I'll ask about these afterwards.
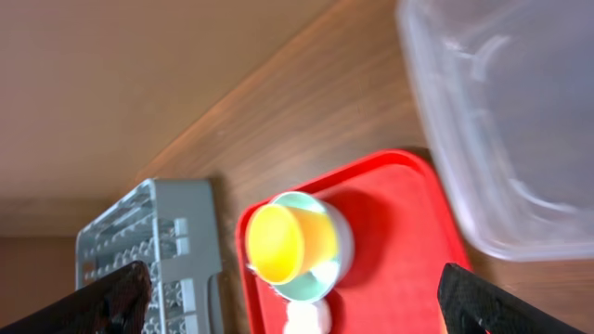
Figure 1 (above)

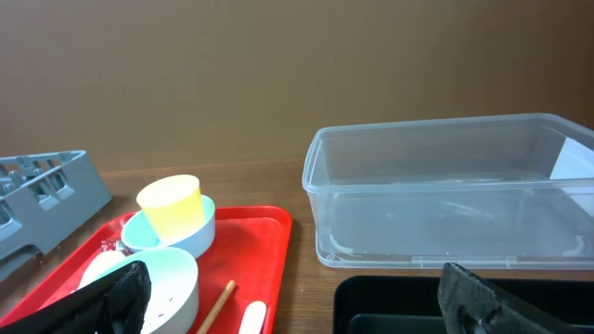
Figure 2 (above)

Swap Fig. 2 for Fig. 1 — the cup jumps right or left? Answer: Right.
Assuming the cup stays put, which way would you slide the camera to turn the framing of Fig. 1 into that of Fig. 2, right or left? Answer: Right.
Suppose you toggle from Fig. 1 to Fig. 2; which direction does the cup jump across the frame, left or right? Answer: Left.
